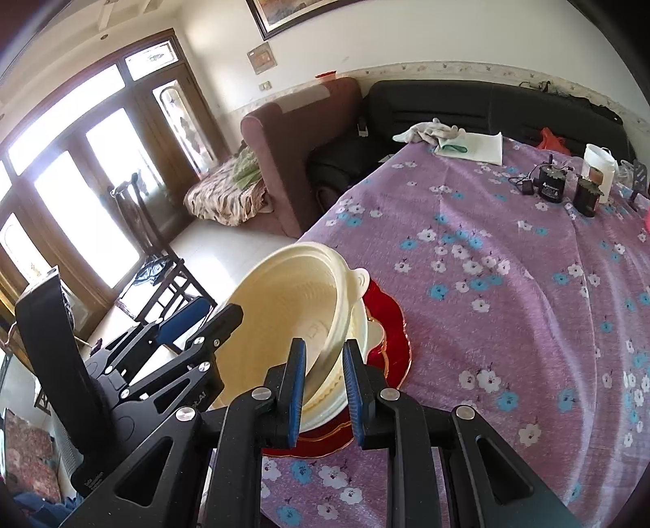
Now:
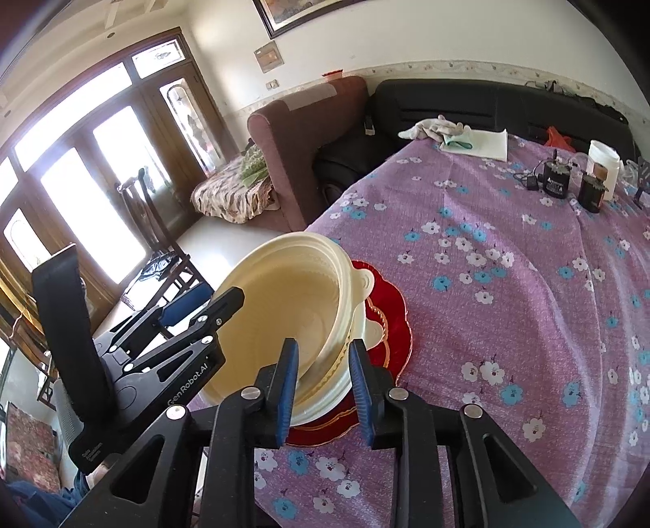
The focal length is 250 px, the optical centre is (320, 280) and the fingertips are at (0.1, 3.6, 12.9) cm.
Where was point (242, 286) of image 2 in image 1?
[240, 302]
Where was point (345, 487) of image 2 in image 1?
[347, 494]
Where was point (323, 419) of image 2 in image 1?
[326, 429]
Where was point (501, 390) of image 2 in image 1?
[497, 397]
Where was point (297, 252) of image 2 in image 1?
[297, 263]
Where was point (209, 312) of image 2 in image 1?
[206, 333]
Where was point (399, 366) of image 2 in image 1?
[399, 377]
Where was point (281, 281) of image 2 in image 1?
[282, 294]
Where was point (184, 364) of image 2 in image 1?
[181, 394]
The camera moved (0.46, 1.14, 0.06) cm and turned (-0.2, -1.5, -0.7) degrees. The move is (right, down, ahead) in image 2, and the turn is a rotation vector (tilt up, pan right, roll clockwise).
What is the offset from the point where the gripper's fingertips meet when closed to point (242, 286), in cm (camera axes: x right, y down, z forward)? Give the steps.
Same point in image 1: (240, 302)
Lens distortion: too large to triangulate
Depth ≈ 21.6 cm
Right of the camera ≈ -7.0 cm
Down from the camera ≈ 0.5 cm
Offset = (right, down, depth) - fingertips = (-7.0, 0.5, 21.6) - (0.1, 3.6, 12.9) = (-7.1, -3.1, 8.7) cm
Is that point where the fingertips would close? no
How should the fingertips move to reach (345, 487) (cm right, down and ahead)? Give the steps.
Same point in image 1: (347, 494)
Lens distortion: too large to triangulate
Depth ≈ 15.2 cm
Right of the camera ≈ 2.0 cm
Down from the camera ≈ 17.0 cm
Offset = (right, down, depth) - fingertips = (2.0, 17.0, 15.2) - (0.1, 3.6, 12.9) = (1.9, 13.4, 2.3) cm
Is that point where the fingertips would close? no
